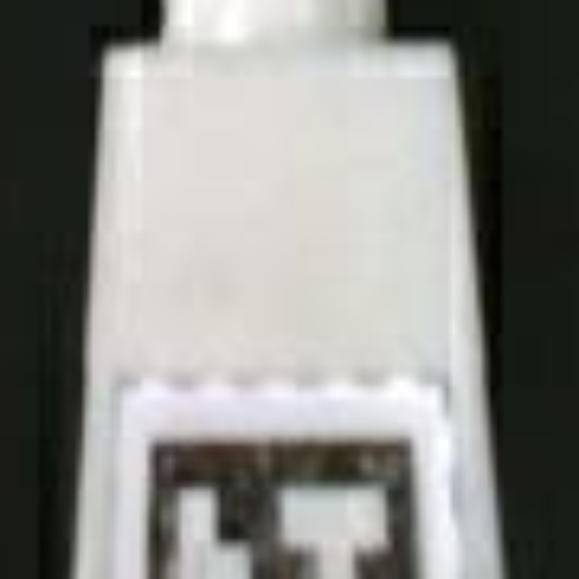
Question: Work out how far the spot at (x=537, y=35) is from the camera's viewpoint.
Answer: The z-distance from the camera to the spot at (x=537, y=35) is 0.129 meters.

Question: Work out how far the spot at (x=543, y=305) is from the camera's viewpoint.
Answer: The z-distance from the camera to the spot at (x=543, y=305) is 0.117 meters.

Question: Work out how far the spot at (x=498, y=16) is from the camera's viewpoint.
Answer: The z-distance from the camera to the spot at (x=498, y=16) is 0.130 meters.

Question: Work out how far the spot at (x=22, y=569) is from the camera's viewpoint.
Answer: The z-distance from the camera to the spot at (x=22, y=569) is 0.105 meters.

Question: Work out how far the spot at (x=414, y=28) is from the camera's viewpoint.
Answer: The z-distance from the camera to the spot at (x=414, y=28) is 0.129 meters.

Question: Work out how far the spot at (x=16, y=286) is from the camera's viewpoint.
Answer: The z-distance from the camera to the spot at (x=16, y=286) is 0.116 meters.

